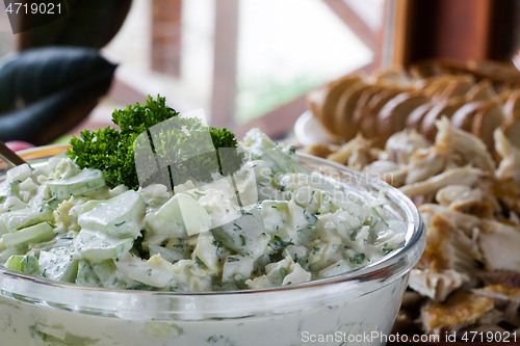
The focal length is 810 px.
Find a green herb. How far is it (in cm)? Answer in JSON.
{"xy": [169, 141], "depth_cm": 36.3}
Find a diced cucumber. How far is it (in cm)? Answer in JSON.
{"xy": [117, 216], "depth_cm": 32.5}
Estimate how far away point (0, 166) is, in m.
0.404
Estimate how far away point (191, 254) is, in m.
0.329
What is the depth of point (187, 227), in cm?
32.8
